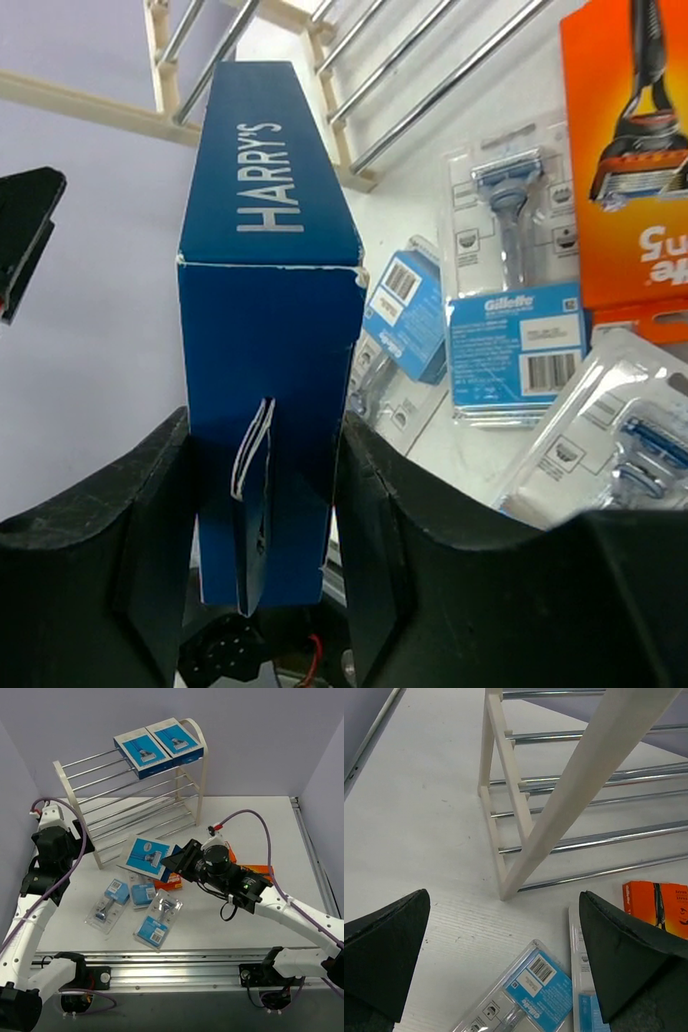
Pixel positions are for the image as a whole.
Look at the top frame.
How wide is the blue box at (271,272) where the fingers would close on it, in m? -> 0.033 metres.
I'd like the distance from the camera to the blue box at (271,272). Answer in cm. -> 9.6 centimetres.
